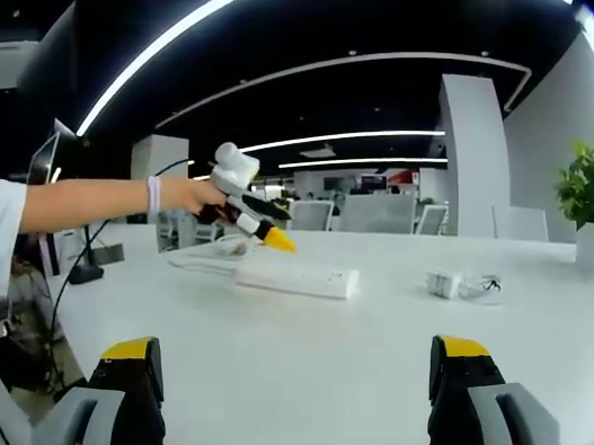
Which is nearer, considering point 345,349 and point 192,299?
point 345,349

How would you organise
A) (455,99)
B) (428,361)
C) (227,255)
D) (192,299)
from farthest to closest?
1. (455,99)
2. (227,255)
3. (192,299)
4. (428,361)

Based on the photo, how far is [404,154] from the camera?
4.397 metres

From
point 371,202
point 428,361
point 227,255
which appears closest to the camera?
point 428,361

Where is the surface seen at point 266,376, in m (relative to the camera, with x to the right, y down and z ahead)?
(-0.026, 0.128, 0.168)

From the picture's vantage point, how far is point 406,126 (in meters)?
3.967

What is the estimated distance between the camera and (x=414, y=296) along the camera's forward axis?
0.323 m

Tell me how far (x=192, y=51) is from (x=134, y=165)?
3.101m

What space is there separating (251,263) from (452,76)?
3.170 metres

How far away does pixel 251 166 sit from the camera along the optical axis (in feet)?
1.287

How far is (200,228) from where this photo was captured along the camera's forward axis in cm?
353.9

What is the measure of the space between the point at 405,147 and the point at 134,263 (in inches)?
194.44

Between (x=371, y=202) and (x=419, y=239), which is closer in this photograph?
(x=419, y=239)

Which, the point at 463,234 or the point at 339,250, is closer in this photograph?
the point at 339,250

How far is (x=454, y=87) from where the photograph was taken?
2052mm

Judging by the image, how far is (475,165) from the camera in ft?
6.829

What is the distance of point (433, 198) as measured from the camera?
4257mm

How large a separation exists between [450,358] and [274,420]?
120 mm

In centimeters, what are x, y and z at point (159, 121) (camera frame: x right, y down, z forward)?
(-259.5, -197.7, 370.3)

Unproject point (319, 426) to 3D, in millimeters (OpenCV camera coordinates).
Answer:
(15, 132, 112)

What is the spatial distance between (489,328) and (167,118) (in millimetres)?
4792

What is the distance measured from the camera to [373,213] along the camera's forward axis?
4.307 ft

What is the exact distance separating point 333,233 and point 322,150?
3870 mm
